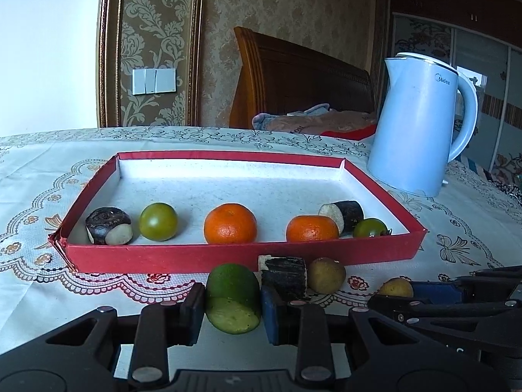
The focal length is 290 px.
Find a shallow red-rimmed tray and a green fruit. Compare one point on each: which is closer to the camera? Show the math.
Shallow red-rimmed tray: pixel (279, 187), depth ≈ 35.9 cm
Green fruit: pixel (159, 219), depth ≈ 23.3 cm
Comparison: 23.3 < 35.9
Closer: green fruit
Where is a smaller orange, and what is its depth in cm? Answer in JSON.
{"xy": [307, 227], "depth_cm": 22.5}
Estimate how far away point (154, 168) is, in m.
0.355
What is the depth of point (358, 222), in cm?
25.7
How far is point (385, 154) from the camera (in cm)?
43.0
